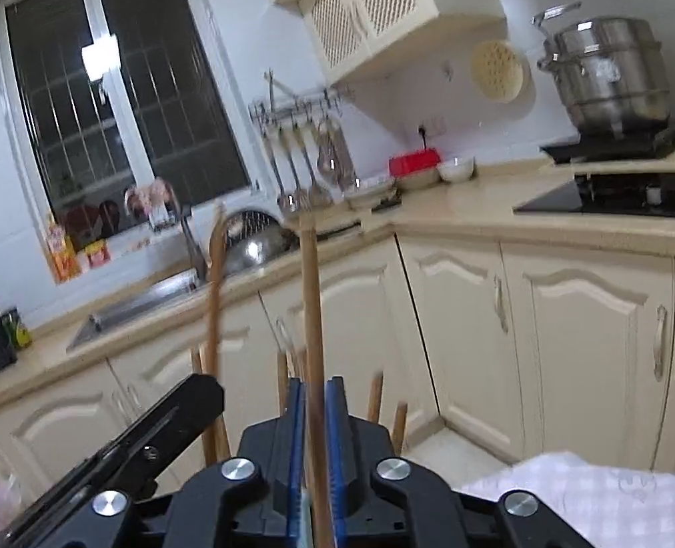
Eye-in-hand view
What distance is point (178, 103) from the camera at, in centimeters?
147.4 centimeters
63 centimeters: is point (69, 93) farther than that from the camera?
Yep
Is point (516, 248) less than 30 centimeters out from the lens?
Nope
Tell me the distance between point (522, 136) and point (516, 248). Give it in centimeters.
69.4 centimeters
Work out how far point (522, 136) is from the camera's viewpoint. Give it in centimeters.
126.6 centimeters
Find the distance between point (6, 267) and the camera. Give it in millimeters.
1150 millimeters
